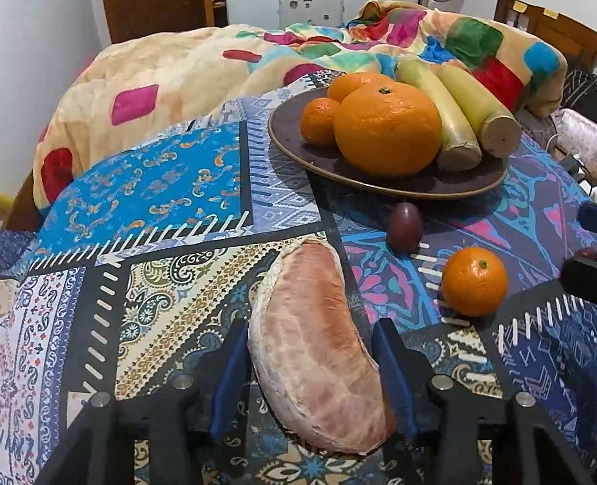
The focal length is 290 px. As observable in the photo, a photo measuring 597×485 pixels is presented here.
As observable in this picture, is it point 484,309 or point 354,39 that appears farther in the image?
point 354,39

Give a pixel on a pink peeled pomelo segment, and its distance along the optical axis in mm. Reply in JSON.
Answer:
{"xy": [313, 345], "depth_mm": 97}

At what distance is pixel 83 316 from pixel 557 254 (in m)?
0.306

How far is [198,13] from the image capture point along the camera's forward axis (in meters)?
1.715

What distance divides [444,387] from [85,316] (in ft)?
0.585

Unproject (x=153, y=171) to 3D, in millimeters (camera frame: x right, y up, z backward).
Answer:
(-120, 59, -217)

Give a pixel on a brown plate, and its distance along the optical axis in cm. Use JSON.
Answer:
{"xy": [294, 136], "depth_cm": 21.3}

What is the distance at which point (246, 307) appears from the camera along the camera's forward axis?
0.445 ft

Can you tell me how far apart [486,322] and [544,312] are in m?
0.043

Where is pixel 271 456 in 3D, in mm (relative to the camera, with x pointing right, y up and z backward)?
(-11, -81, -89)

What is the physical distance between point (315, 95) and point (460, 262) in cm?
21.6

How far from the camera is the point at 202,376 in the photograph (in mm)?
80

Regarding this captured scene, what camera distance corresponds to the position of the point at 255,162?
21.6cm

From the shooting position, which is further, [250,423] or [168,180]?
[168,180]

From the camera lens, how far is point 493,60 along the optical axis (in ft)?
1.491

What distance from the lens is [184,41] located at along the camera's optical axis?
24.40 inches

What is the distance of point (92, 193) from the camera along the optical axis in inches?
8.22

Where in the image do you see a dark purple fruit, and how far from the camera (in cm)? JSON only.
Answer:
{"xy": [404, 227], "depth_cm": 14.5}

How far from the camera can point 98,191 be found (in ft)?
0.684

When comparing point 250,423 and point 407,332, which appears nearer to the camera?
point 250,423
